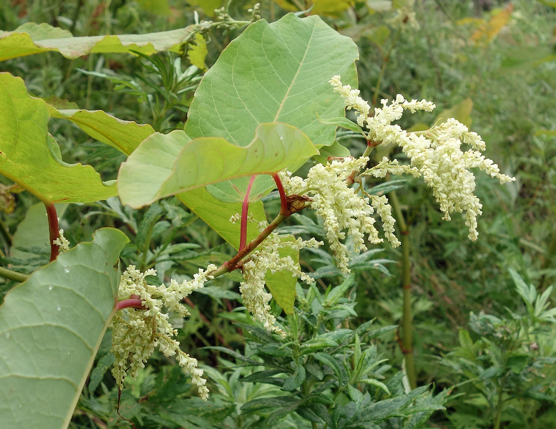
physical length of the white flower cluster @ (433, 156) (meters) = 0.082
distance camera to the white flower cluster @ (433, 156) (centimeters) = 30.5
